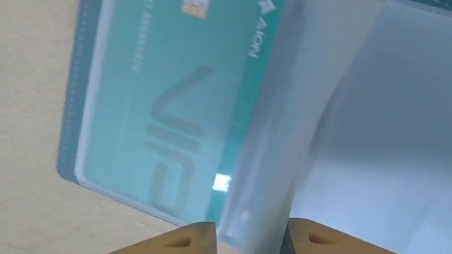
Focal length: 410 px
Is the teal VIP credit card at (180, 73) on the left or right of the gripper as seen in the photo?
left
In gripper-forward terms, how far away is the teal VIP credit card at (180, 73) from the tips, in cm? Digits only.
5.7
